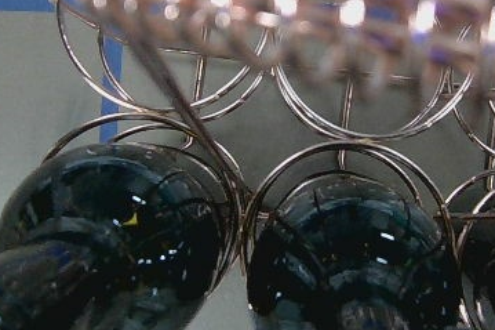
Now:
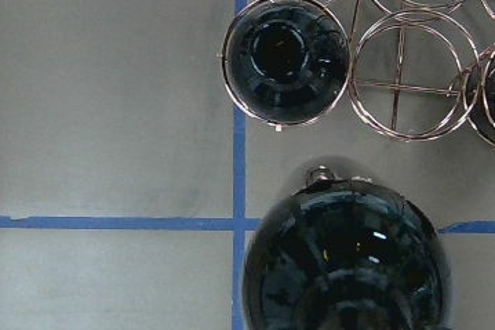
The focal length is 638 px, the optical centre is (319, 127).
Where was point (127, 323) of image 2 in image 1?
out of view
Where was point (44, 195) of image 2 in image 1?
out of view
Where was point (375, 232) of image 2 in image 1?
moved
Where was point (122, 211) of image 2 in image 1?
out of view
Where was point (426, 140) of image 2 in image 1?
hidden
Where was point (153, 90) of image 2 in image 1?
out of view
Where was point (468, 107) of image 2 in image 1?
hidden
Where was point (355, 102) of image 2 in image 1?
hidden
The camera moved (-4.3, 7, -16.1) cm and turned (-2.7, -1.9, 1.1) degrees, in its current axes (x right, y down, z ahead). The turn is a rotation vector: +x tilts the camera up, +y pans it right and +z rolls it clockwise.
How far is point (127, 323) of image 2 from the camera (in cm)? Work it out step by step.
Match in image 1: out of view, so can't triangulate
Estimated depth: about 52.7 cm
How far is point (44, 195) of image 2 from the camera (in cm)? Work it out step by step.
Match in image 1: out of view, so can't triangulate
Estimated depth: about 52.9 cm
